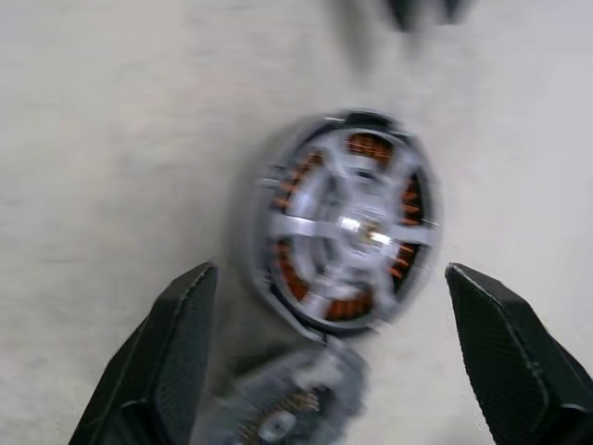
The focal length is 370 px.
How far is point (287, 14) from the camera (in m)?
0.148
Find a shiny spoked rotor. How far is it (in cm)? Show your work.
Location: (345, 227)
Endpoints: (340, 332), (346, 113)
Span in the image = √((346 - 340)² + (332 - 113)²) = 219 px
True span ≈ 9.2 cm
Depth = focal length × true span / span in the image = 370 × 9.2 / 219 = 15.5 cm
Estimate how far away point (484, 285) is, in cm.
8.7
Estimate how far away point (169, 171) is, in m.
0.127
